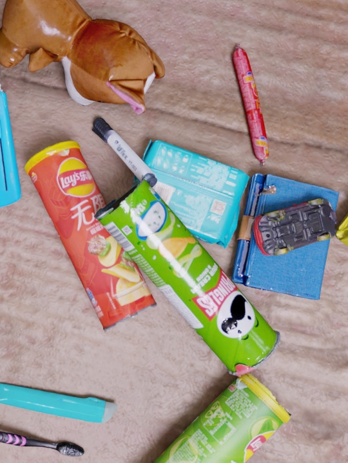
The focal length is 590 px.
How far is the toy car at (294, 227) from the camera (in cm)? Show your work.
Opposite edges: (255, 239), (336, 216)
True span across the view ≈ 9.3 cm
Span in pixels = √((336 - 255)² + (239 - 216)²) = 84 px
Distance from the camera = focal length × true span / span in pixels = 590 × 9.3 / 84 = 65.3 cm
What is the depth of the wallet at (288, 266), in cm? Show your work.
Opposite edges: (295, 180), (274, 292)
True span across the view ≈ 13.2 cm
Span in pixels = √((295 - 274)² + (292 - 180)²) = 114 px
Distance from the camera = focal length × true span / span in pixels = 590 × 13.2 / 114 = 68.3 cm
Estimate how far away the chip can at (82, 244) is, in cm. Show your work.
Opposite edges: (47, 147), (130, 317)
True span across the view ≈ 22.1 cm
Span in pixels = √((130 - 47)² + (317 - 147)²) = 189 px
Distance from the camera = focal length × true span / span in pixels = 590 × 22.1 / 189 = 69.0 cm
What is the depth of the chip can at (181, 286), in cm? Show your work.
Opposite edges: (119, 198), (262, 362)
True span across the view ≈ 23.8 cm
Span in pixels = √((262 - 119)² + (362 - 198)²) = 218 px
Distance from the camera = focal length × true span / span in pixels = 590 × 23.8 / 218 = 64.4 cm
